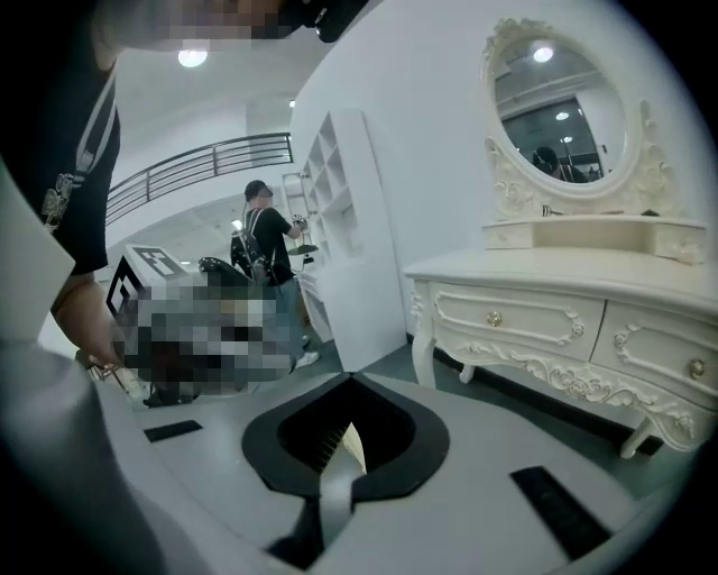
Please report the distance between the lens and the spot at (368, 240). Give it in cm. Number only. 103.8
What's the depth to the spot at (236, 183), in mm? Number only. 2422
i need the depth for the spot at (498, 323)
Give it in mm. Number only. 293
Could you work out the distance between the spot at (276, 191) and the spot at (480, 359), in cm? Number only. 354.7
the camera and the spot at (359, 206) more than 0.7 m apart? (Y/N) Y
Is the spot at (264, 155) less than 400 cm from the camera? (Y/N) Y
